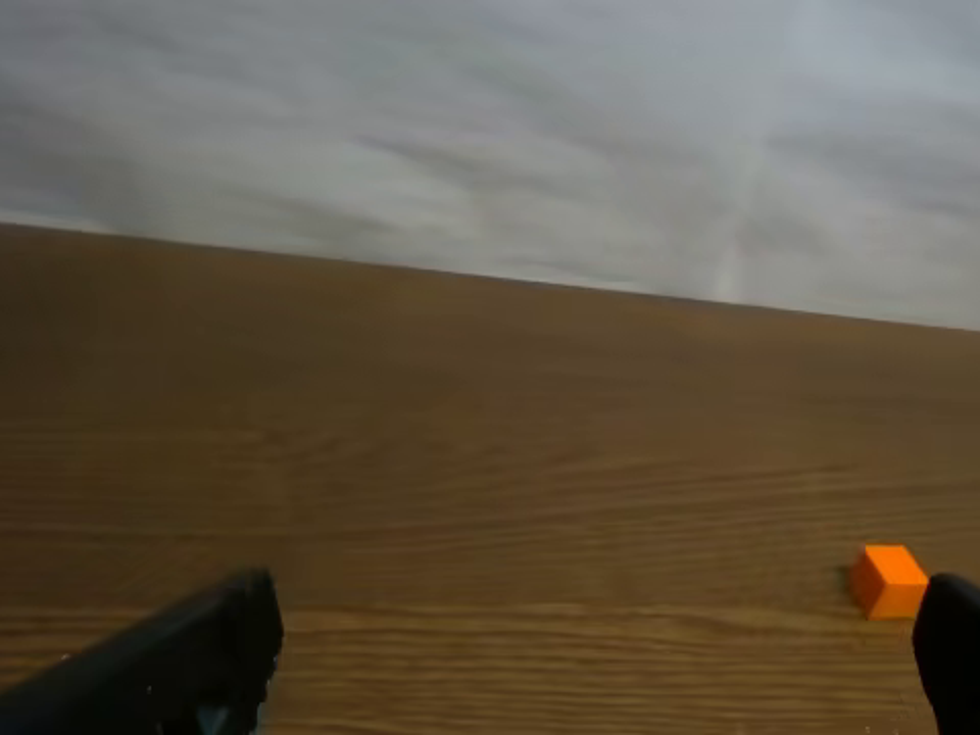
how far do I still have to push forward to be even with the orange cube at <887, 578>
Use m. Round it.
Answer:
0.19
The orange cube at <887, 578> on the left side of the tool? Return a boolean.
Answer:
false
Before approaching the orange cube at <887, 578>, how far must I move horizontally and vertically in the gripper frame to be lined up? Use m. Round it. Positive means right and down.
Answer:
(0.14, 0.17)
